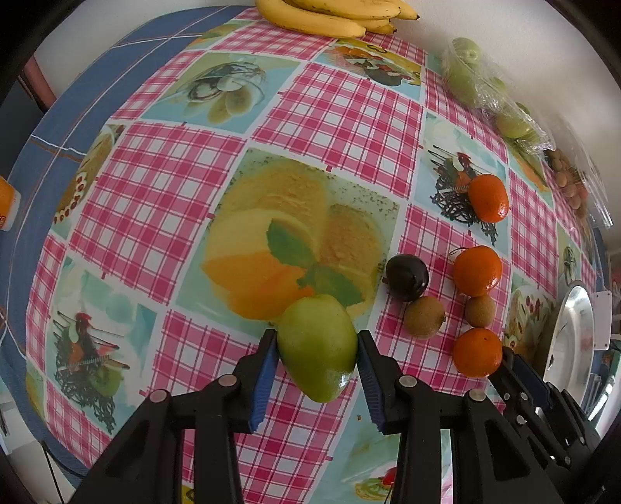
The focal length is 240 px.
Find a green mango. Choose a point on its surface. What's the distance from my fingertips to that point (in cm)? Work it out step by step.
Where the fingertips would meet: pixel (314, 334), depth ≈ 13.1 cm
Green mango: pixel (317, 347), depth ≈ 9.8 cm
Ahead = object depth - fingertip depth = 9.8 - 13.1 = -3.3 cm
Right of the fingertips ≈ 0.1 cm
Down from the fingertips ≈ -0.3 cm
Total distance = sqrt(ahead^2 + right^2 + down^2) = sqrt((-3.3)^2 + 0.1^2 + (-0.3)^2) = 3.3 cm
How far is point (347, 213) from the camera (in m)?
0.148
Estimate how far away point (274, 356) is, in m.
0.102
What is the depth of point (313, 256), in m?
0.140
